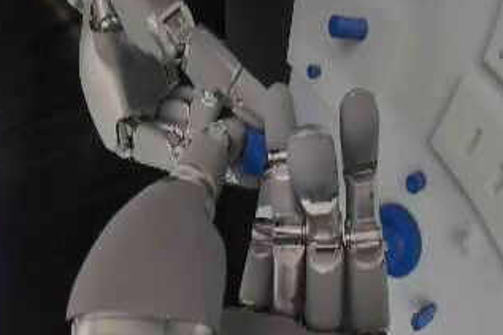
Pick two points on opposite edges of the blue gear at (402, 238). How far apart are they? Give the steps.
Real span ≈ 5.8 cm
Edges: (398, 203), (407, 275)
Span in pixels = √((407 - 398)² + (275 - 203)²) = 73 px
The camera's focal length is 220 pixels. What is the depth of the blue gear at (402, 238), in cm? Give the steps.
Depth = focal length × real span / span in pixels = 220 × 5.8 / 73 = 17.5 cm
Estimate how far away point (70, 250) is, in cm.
62.3
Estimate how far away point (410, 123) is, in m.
0.146
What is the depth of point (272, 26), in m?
0.339
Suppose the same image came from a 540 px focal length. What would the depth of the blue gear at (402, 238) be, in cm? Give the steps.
Depth = focal length × real span / span in pixels = 540 × 5.8 / 73 = 42.9 cm
